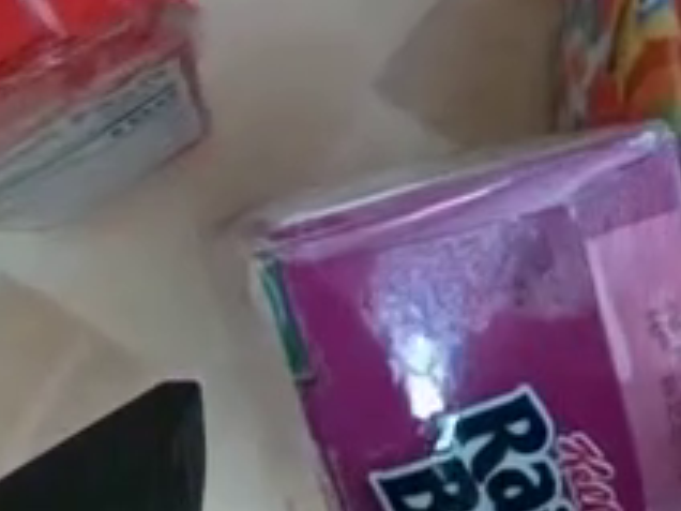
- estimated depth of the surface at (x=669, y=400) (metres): 0.10
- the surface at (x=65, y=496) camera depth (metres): 0.08
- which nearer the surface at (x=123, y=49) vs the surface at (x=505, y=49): surface at (x=123, y=49)
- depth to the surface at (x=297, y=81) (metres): 0.21
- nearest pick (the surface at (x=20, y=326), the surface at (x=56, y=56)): surface at (x=56, y=56)
